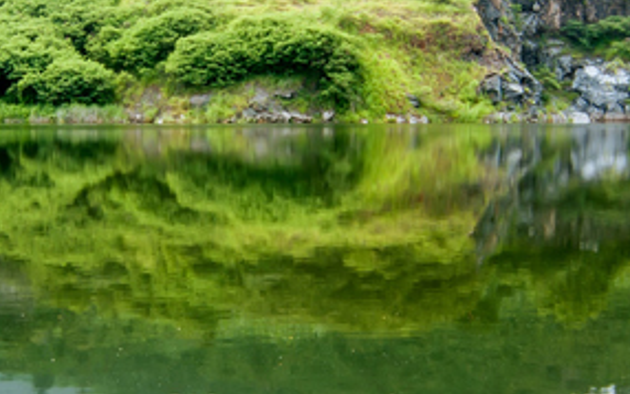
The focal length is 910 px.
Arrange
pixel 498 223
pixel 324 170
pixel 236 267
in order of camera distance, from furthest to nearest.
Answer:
pixel 324 170 → pixel 498 223 → pixel 236 267

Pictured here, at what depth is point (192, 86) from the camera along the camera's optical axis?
199ft

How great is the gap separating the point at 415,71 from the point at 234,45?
514 inches

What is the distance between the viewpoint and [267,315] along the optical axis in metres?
9.57

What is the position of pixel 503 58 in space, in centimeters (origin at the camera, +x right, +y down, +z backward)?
(1439, -1055, -6801)

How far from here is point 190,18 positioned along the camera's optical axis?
63046 millimetres

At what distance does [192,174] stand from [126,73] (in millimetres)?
42277

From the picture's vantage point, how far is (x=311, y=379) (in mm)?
7818

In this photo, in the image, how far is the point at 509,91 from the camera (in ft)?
217

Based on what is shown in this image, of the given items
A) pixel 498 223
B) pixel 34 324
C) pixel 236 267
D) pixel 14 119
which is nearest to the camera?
pixel 34 324

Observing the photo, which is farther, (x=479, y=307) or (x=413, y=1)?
(x=413, y=1)

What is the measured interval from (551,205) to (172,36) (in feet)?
160

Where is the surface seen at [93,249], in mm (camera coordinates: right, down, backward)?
(-3097, 721, -13140)

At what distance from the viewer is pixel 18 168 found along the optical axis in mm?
24881

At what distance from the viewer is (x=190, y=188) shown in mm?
19918

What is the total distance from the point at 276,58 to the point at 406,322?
51.0 meters

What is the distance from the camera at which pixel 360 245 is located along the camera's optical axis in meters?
13.4

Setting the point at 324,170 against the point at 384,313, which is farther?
the point at 324,170

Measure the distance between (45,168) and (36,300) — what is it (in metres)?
15.0

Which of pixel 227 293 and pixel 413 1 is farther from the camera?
pixel 413 1

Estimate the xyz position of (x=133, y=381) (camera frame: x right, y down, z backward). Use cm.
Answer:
(-149, 151, -783)

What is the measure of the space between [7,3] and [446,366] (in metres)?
74.2

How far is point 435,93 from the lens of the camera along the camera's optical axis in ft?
205
